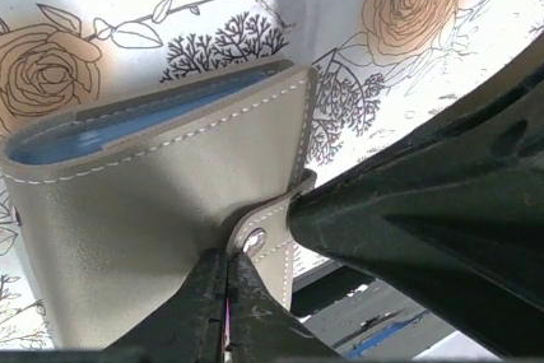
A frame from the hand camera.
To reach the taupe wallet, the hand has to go left.
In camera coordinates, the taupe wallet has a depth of 12.1 centimeters.
